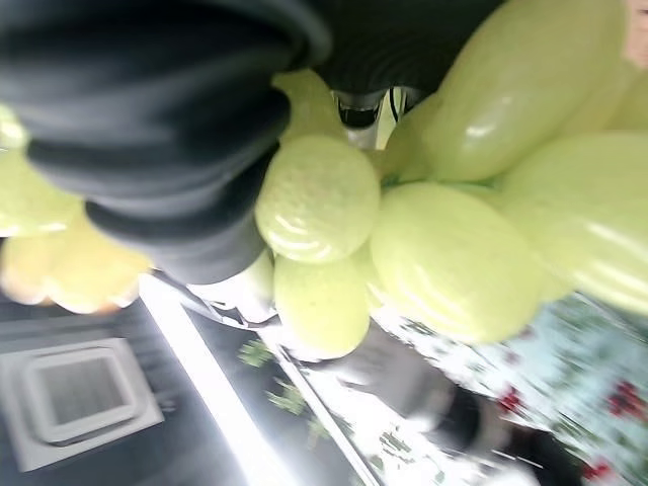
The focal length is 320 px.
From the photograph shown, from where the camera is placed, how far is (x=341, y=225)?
7.3cm

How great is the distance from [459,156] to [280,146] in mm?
40

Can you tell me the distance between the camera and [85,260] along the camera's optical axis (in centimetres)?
10.2

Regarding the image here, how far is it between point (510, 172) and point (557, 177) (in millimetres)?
11

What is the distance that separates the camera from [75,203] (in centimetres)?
10.1

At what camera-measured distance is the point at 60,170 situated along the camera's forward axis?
0.056 metres

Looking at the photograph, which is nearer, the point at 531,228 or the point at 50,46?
the point at 50,46

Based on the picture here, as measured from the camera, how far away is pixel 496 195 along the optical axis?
0.240 ft

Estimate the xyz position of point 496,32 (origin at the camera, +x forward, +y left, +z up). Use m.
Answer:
(0.062, -0.036, 0.044)

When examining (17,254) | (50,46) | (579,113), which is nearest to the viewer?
(50,46)

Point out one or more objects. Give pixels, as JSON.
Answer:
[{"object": "grapes", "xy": [446, 253]}]

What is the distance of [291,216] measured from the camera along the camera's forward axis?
7.2 cm

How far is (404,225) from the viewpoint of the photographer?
0.075 m

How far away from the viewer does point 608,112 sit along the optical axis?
0.064 m

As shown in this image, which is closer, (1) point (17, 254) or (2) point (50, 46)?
(2) point (50, 46)

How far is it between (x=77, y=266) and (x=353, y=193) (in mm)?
90

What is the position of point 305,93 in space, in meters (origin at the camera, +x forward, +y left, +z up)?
(0.088, 0.001, 0.046)

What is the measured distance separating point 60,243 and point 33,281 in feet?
0.048
